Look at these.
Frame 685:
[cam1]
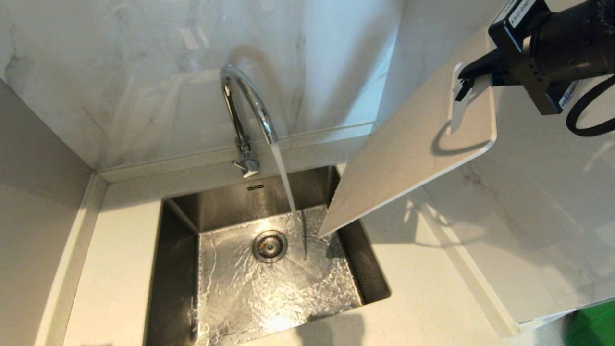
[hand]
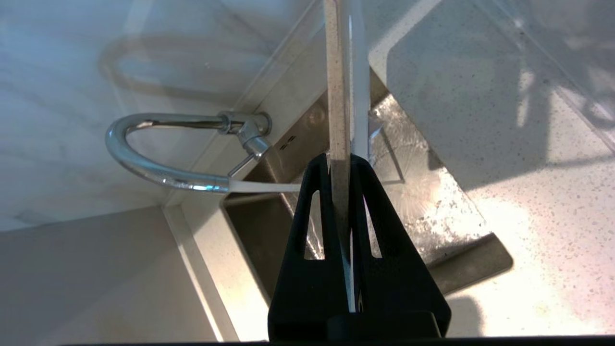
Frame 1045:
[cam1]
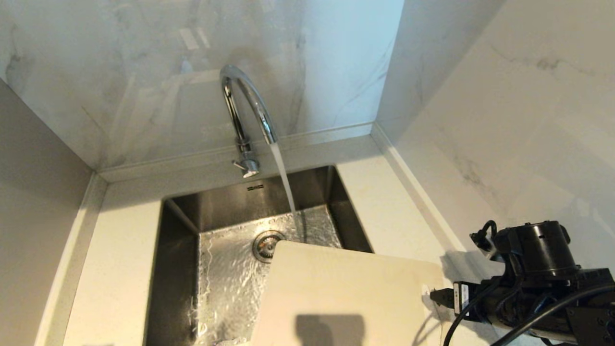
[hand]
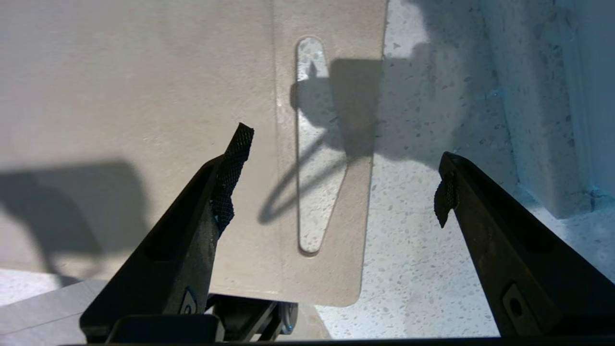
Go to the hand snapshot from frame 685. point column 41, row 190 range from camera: 70 centimeters.
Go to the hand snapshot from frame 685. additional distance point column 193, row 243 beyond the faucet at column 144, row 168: 62 centimeters.
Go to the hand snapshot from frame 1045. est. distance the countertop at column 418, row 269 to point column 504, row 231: 17 centimeters.
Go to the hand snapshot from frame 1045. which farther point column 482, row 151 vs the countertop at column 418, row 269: The countertop at column 418, row 269.
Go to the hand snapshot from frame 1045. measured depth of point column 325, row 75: 18 centimeters.
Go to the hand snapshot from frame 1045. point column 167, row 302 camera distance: 6 centimeters.
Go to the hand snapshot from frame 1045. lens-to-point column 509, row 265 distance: 8 centimeters.
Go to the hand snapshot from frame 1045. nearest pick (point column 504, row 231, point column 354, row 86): Point column 504, row 231.
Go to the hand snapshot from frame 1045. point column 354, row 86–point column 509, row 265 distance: 13 centimeters.
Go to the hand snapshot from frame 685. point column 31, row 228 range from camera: 70 centimeters.
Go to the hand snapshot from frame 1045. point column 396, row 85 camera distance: 18 centimeters.
